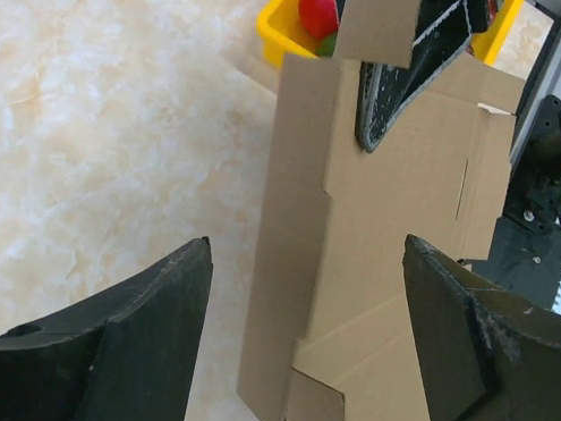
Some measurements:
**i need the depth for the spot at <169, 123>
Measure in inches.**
Approx. 18.5 in.

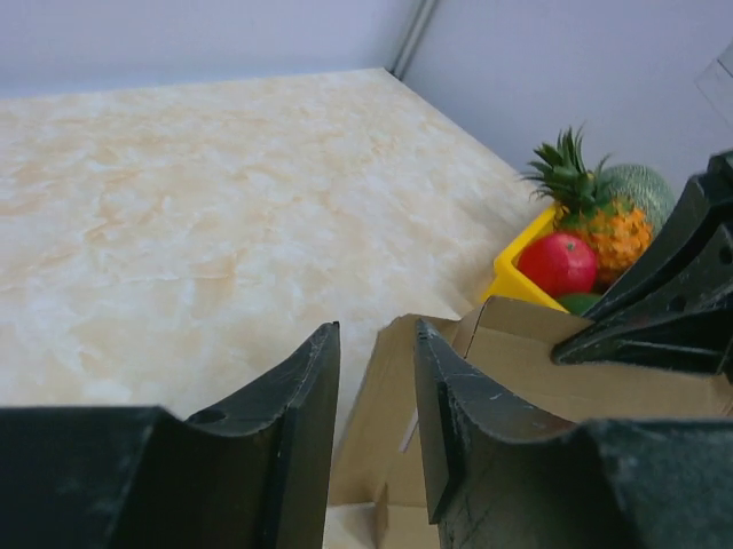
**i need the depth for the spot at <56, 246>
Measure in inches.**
Approx. 12.1 in.

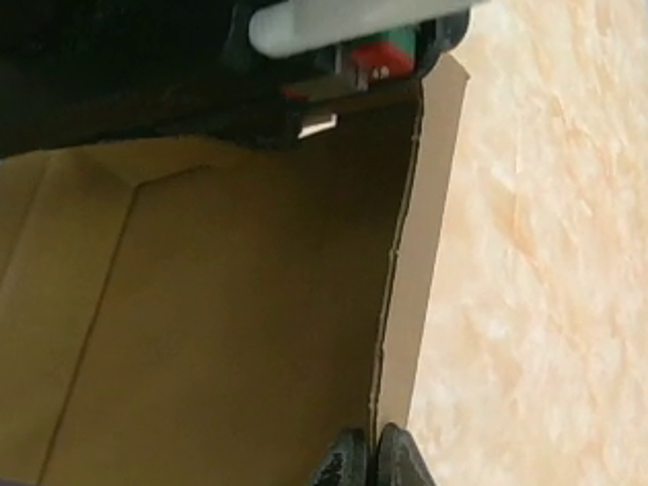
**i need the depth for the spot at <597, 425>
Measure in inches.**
Approx. 19.3 in.

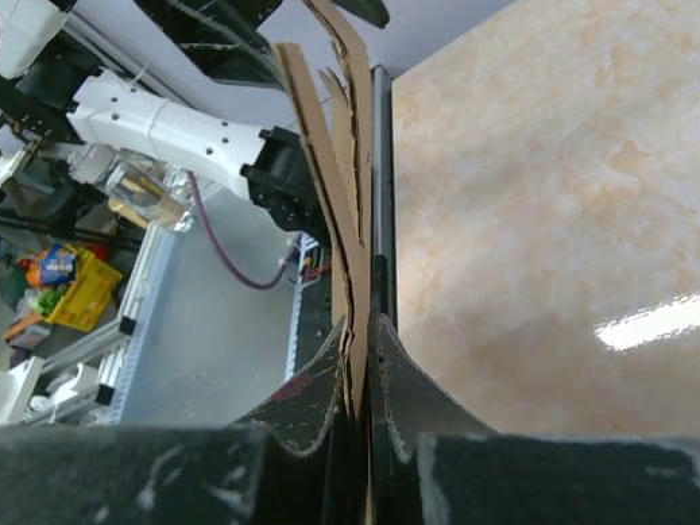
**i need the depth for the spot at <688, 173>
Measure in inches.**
Approx. 15.3 in.

